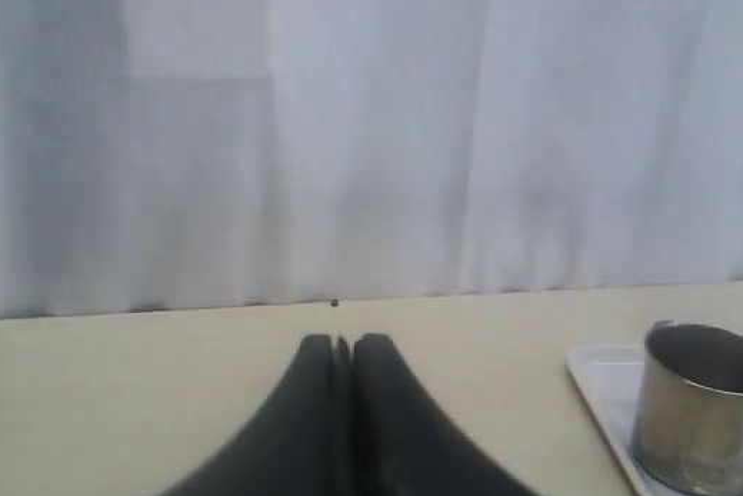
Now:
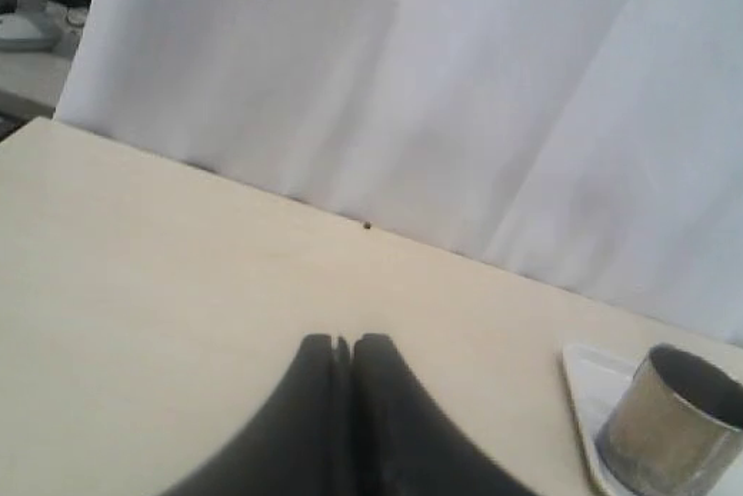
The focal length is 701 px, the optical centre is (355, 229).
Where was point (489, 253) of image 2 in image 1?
[462, 283]
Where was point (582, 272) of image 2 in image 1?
[560, 267]
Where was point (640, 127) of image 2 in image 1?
[557, 111]
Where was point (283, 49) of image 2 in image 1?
[182, 167]
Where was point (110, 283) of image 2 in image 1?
[77, 483]
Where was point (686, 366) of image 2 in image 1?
[689, 340]
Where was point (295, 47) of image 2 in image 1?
[192, 162]
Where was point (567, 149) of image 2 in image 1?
[496, 157]
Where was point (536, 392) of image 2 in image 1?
[553, 419]
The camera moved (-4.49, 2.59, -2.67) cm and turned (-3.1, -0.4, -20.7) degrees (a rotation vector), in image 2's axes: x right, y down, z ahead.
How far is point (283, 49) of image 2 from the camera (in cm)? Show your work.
In image 1: (182, 167)
Lens distortion: small
With the camera's turn undone = (182, 167) rotated by (3.1, 0.4, 20.7) degrees = (226, 73)
Parallax in x = 226 - 283 = -57 px
Pixels from centre = 226 - 355 = -129 px
Depth = (focal length × move right - pixels from centre × move ahead) / parallax = (701 × (-4.49) - (-129) × (-2.67)) / (-57) = (-3147.49 - 344.43) / (-57) = -3491.92 / (-57) = 61.3 cm
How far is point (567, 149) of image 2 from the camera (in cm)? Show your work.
In image 1: (496, 157)
Lens distortion: small
With the camera's turn undone = (496, 157) rotated by (3.1, 0.4, 20.7) degrees = (525, 175)
Parallax in x = 525 - 567 = -42 px
Pixels from centre = 525 - 355 = 170 px
Depth = (focal length × move right - pixels from centre × move ahead) / parallax = (701 × (-4.49) - 170 × (-2.67)) / (-42) = (-3147.49 - (-453.9)) / (-42) = -2693.59 / (-42) = 64.1 cm
